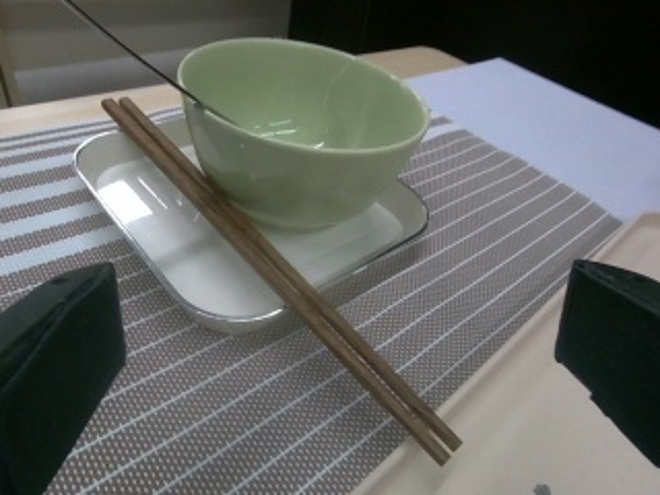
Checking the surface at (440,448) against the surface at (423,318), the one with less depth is the surface at (440,448).
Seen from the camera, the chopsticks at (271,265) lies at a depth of 18.6 cm.
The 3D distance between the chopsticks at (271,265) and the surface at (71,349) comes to 12.1 cm.
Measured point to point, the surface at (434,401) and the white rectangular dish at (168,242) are 13.8 cm apart.
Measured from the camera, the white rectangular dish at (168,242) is 20.9 cm away.
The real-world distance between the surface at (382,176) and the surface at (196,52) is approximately 11.1 cm.
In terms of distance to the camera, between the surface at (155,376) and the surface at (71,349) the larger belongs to the surface at (155,376).
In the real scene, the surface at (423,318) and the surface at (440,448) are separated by 7.2 cm, point to point.
